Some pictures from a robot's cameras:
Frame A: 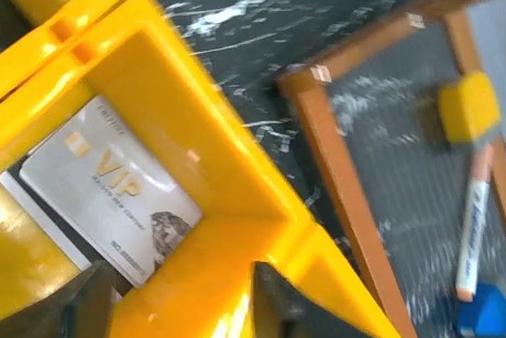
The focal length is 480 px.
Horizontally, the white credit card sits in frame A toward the left.
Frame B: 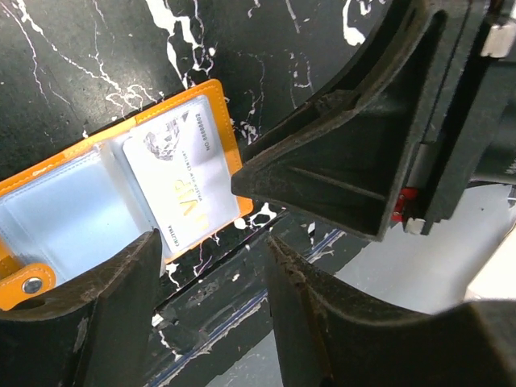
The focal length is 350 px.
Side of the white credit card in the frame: left.
